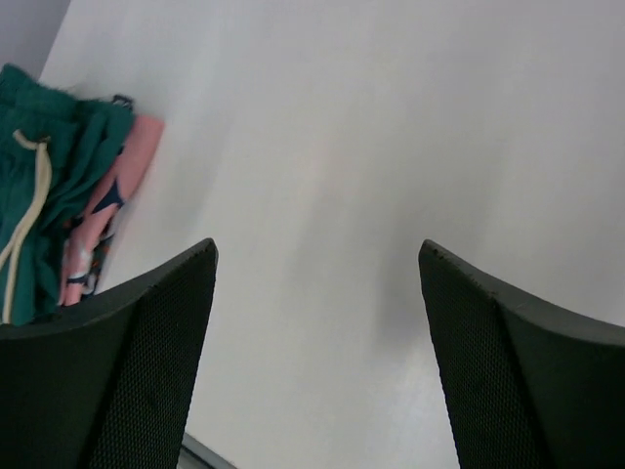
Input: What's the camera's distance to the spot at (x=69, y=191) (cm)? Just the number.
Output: 37.5
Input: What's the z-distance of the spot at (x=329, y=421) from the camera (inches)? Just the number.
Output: 11.9
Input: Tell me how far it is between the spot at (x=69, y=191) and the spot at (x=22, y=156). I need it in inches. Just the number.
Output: 2.1
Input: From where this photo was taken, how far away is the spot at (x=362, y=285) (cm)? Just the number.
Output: 30.7
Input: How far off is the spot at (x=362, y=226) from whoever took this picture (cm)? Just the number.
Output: 31.3
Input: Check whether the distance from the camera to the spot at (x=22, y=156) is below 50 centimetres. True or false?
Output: True.
